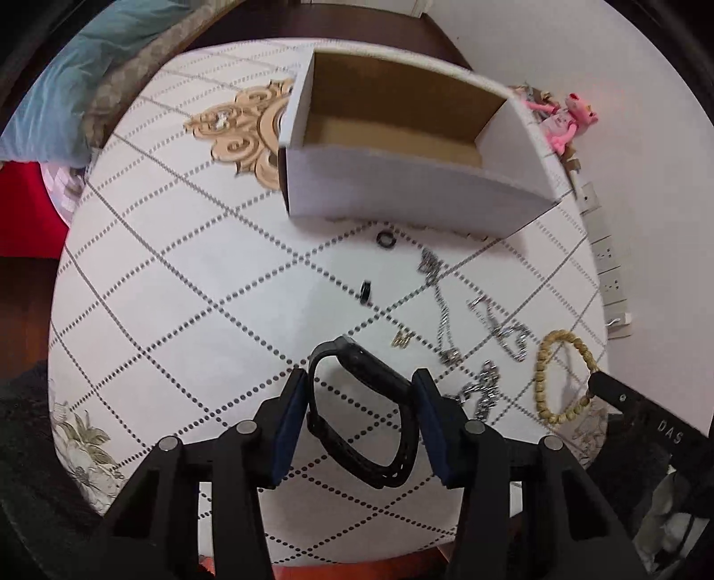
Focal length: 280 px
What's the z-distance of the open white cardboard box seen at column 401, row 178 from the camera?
About 163 millimeters from the camera.

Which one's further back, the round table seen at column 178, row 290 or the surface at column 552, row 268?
The farther one is the surface at column 552, row 268.

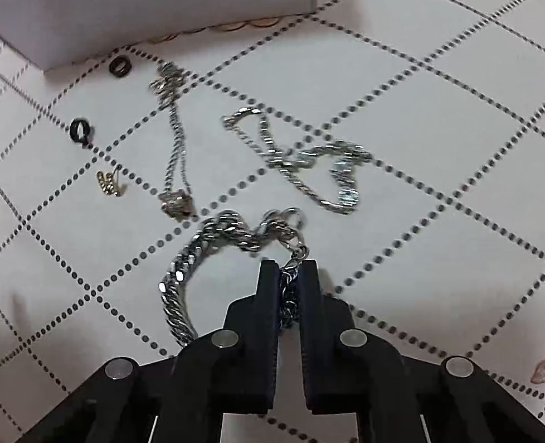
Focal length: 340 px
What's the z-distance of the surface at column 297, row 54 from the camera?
About 148 millimeters from the camera.

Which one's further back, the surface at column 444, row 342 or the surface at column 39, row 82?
The farther one is the surface at column 39, row 82.

